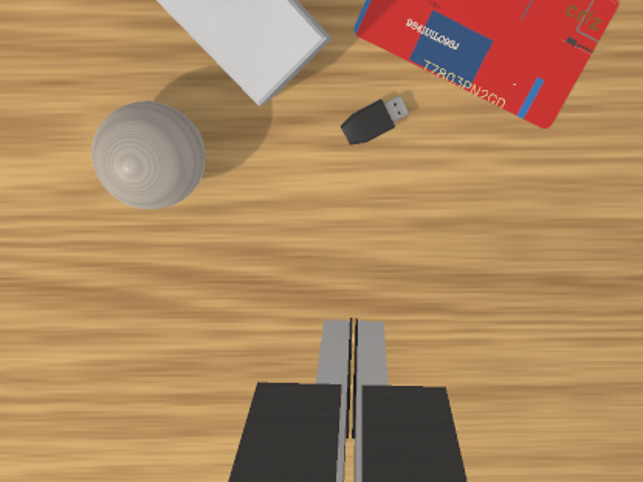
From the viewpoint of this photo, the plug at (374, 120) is 9 inches away.
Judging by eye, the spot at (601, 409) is 11 inches from the camera.
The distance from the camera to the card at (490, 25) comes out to 9 inches.
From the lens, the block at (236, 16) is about 8 inches away.
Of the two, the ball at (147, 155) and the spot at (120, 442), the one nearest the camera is the ball at (147, 155).
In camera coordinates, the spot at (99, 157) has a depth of 9 inches.
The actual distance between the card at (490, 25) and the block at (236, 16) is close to 4 inches.
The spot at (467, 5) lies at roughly 9 inches from the camera.
